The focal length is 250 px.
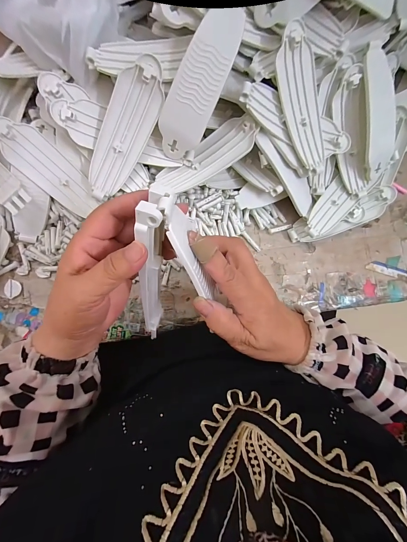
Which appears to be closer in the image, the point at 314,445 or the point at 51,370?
the point at 314,445

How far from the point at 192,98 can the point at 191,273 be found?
0.207 metres

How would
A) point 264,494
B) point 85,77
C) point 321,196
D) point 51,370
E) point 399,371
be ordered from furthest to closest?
1. point 321,196
2. point 85,77
3. point 399,371
4. point 51,370
5. point 264,494

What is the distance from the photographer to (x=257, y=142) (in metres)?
0.311

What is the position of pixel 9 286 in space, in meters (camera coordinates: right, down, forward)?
(-0.264, 0.020, 0.334)

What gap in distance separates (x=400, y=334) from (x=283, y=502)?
1535 millimetres

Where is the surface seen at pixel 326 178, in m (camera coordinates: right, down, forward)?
(0.181, -0.135, 0.361)

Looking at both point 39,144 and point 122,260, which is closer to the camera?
point 122,260

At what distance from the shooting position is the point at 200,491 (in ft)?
0.486

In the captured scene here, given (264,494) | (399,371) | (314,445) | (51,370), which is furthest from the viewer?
(399,371)

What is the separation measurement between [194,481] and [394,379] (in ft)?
0.758

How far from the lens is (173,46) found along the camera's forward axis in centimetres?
27.5

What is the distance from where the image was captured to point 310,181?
1.171ft

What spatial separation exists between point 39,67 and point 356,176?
0.447 metres

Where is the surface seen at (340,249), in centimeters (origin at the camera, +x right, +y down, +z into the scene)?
(22.0, -3.5, 39.3)

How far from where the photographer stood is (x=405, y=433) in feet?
0.757

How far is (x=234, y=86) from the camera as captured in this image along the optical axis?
1.002 feet

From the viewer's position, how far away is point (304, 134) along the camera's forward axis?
12.32 inches

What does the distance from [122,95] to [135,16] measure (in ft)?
0.441

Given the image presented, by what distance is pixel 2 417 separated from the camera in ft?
0.631

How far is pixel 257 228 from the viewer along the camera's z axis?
0.380m

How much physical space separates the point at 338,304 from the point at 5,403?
0.415 m

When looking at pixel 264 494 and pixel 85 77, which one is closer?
pixel 264 494
